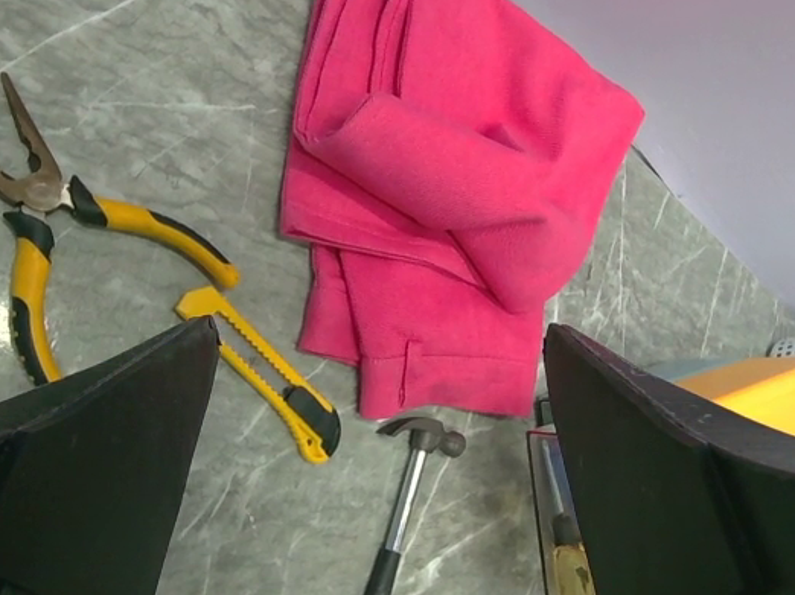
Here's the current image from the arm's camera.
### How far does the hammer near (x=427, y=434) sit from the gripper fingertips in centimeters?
approximately 26.7 centimeters

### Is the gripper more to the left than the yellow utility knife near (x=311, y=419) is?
no

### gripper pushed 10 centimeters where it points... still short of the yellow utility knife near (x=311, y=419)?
no

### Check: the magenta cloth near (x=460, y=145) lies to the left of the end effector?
no

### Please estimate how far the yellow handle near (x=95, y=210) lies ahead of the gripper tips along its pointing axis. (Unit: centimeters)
approximately 12.1 centimeters

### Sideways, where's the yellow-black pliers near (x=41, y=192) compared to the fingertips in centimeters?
16.5 centimeters to the left

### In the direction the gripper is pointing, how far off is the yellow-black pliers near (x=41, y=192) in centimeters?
approximately 11.9 centimeters

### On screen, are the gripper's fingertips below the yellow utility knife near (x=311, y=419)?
no

